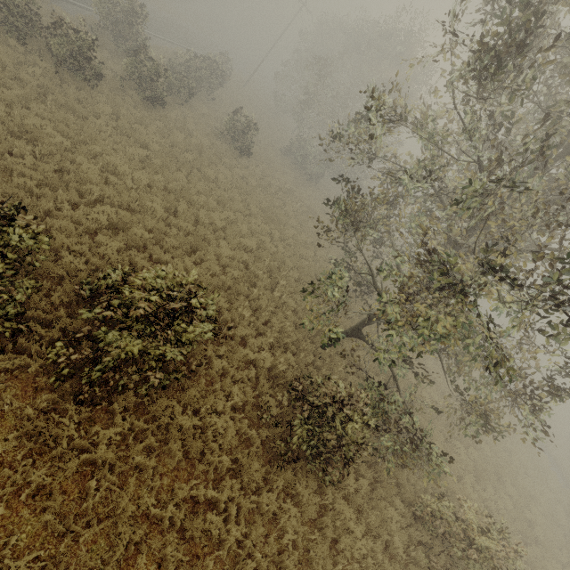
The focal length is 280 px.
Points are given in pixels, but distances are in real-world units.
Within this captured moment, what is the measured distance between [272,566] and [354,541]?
2556 mm

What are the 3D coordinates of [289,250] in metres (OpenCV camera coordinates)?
(0.27, -1.90, 15.82)

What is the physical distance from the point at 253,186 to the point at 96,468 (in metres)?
16.1

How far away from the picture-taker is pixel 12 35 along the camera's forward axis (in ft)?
40.8

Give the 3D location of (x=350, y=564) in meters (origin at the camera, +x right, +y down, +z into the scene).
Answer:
(1.68, 7.18, 7.33)

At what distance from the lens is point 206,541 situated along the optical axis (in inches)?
228

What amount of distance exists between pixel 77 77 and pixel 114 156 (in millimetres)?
5429

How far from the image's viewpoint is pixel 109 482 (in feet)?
17.0

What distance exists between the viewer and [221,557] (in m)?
5.74

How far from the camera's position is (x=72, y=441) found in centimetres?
547

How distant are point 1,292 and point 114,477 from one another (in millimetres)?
3896

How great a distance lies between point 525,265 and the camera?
4160mm

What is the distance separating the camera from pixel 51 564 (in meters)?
4.21

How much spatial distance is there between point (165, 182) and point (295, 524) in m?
13.0

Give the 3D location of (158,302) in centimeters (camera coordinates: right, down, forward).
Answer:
(-236, 32, 533)

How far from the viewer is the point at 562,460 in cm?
2298

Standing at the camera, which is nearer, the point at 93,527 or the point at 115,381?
the point at 93,527

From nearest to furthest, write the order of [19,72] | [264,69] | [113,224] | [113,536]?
[113,536], [113,224], [19,72], [264,69]

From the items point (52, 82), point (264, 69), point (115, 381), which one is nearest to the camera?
point (115, 381)

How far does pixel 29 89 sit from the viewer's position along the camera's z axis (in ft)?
33.4

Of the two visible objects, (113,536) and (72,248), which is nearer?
(113,536)
